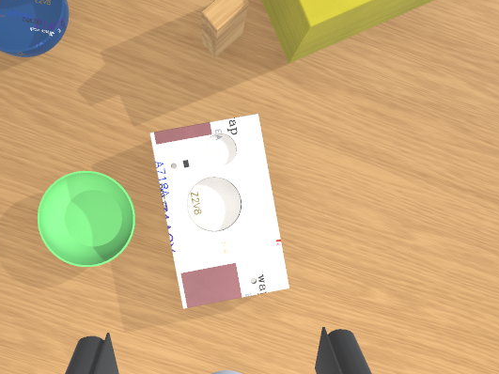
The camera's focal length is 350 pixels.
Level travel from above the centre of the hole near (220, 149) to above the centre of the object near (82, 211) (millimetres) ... 133
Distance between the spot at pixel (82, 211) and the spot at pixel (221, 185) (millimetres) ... 133
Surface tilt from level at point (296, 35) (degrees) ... 90
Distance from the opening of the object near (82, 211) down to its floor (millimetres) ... 19
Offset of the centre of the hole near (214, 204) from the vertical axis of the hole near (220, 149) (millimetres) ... 48
